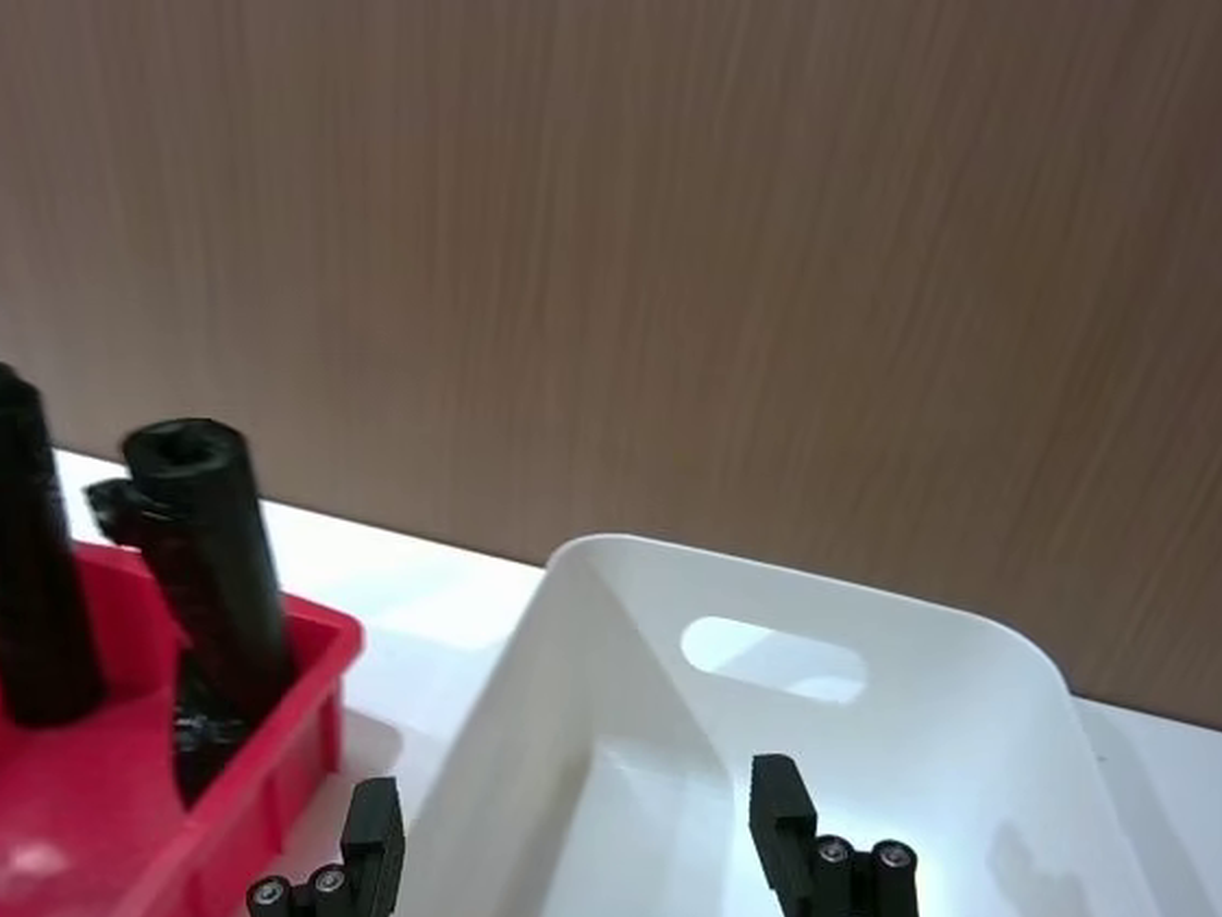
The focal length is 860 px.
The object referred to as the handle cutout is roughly 80 millimeters long.
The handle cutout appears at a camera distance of 371 millimeters.
